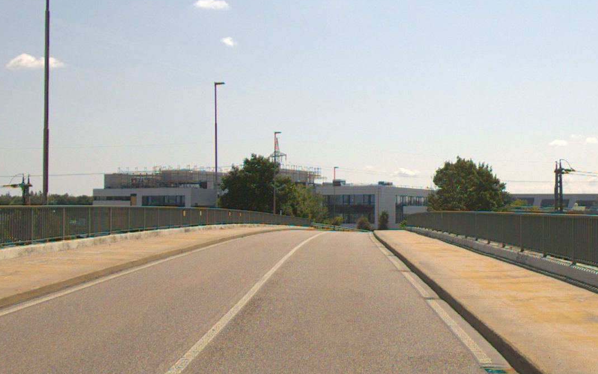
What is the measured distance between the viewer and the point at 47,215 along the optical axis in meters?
23.8

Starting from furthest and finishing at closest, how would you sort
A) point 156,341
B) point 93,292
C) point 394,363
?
point 93,292 > point 156,341 > point 394,363

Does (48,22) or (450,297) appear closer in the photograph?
(450,297)

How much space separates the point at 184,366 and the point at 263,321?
336 centimetres

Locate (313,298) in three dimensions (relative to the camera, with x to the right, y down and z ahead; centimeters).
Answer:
(22, 169, 1439)

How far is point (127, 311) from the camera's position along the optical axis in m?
12.6

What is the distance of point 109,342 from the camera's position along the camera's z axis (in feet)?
32.3

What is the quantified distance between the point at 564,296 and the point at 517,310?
1.83m

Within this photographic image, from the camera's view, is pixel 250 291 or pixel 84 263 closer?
pixel 250 291

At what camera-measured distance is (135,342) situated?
981cm

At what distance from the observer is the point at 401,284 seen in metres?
17.1

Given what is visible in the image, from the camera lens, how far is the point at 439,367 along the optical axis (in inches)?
333

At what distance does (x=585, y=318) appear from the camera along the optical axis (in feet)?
35.2

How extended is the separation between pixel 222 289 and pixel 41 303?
3268 millimetres

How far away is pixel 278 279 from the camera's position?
1769cm

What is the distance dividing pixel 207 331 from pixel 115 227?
2071 centimetres

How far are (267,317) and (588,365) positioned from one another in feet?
17.2

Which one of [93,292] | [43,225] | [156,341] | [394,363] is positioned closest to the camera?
[394,363]

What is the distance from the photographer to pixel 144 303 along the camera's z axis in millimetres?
13492

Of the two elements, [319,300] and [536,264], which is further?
[536,264]

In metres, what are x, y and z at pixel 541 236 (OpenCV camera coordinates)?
(5.38, 1.05, 19.78)

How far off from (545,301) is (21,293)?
7.73 meters

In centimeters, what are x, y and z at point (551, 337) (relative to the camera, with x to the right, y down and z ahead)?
(264, 150, 925)
